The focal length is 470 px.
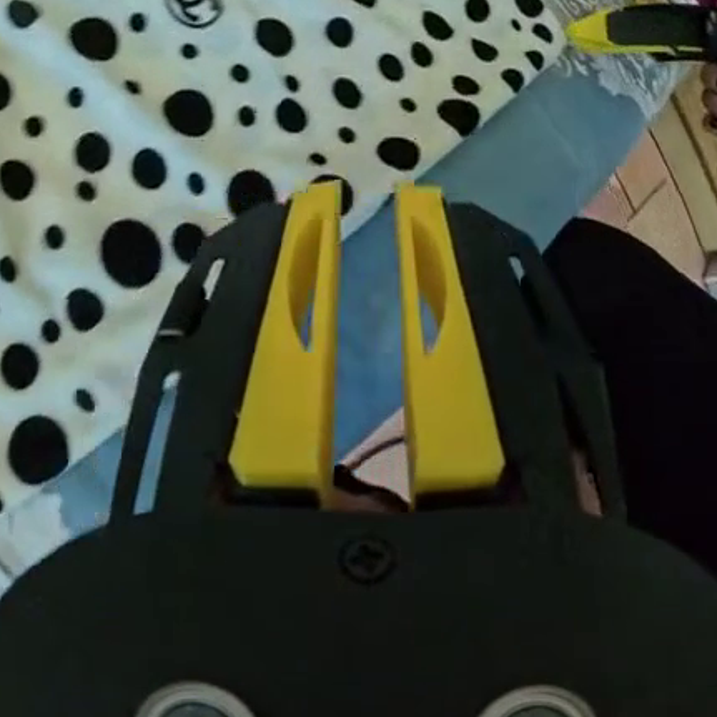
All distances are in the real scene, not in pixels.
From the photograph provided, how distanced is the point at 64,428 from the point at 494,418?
166 mm

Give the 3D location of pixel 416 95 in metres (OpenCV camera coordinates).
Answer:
(0.032, -0.140, 0.224)

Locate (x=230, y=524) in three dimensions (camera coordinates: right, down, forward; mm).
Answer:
(-16, 22, 60)

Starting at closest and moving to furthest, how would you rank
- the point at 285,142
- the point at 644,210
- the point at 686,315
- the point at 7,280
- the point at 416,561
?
the point at 416,561 < the point at 7,280 < the point at 285,142 < the point at 686,315 < the point at 644,210

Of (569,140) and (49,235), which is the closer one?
(49,235)

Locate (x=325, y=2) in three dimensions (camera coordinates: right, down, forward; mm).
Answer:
(-20, -188, 202)

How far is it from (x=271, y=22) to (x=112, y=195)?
12.0 cm

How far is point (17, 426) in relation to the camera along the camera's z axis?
0.16 m

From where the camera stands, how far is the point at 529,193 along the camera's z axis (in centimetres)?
28.7

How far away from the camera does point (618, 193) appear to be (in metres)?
1.13

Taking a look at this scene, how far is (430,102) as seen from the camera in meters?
0.23

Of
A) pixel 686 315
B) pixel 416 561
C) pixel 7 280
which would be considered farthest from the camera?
pixel 686 315

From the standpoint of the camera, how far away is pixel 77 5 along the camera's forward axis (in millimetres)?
150

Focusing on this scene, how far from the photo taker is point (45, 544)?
0.547ft

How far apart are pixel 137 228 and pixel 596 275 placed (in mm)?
290

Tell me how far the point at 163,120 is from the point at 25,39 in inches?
3.14

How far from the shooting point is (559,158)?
0.983 feet

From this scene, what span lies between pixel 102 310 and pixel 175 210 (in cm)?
5.2

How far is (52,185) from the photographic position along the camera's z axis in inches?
6.30

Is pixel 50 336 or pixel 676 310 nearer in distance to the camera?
pixel 50 336

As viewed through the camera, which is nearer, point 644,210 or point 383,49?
point 383,49

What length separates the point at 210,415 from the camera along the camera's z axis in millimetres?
76

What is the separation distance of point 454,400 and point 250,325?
0.04 meters
